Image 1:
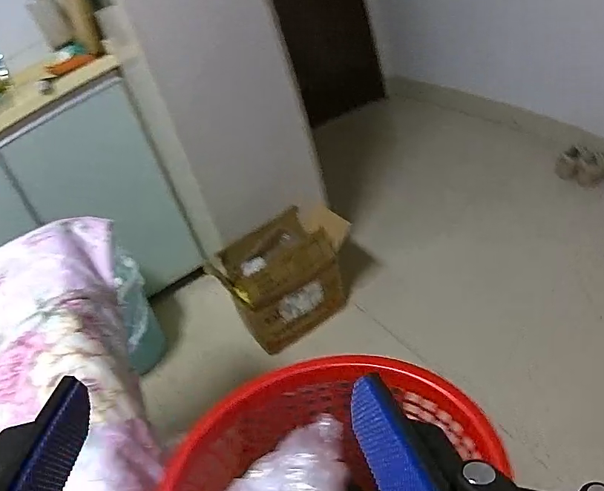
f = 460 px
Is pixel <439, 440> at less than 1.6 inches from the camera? No.
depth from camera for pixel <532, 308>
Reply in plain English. It's 42.4 inches away.
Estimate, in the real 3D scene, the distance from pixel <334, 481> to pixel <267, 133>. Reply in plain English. 36.5 inches or so.
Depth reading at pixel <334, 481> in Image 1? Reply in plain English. It's roughly 9.5 inches from the lens.
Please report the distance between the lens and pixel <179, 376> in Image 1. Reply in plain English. That's 45.7 inches.
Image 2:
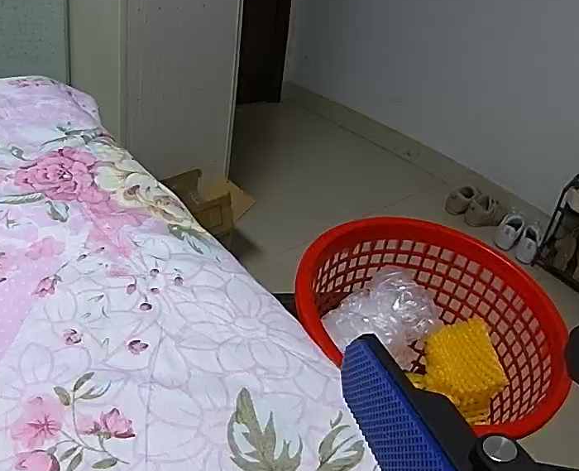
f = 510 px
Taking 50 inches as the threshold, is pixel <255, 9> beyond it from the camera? Yes.
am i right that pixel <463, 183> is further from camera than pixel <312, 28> No.
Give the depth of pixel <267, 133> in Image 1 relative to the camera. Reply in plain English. It's about 42.1 inches away.
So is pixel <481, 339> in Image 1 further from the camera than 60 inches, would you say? No.
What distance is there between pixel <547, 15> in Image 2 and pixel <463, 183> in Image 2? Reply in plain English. Around 29.9 inches.
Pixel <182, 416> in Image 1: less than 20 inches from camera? No.
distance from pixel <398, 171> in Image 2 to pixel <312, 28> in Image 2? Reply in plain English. It's about 33.0 inches.
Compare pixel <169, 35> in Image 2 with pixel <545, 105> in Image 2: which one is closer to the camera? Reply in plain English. Pixel <169, 35> in Image 2 is the nearer one.
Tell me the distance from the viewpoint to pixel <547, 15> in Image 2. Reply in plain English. 60.8 inches, roughly.
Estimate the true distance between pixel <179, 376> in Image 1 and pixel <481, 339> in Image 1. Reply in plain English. The distance is about 31.1 inches.
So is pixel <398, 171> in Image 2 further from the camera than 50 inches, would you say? Yes.
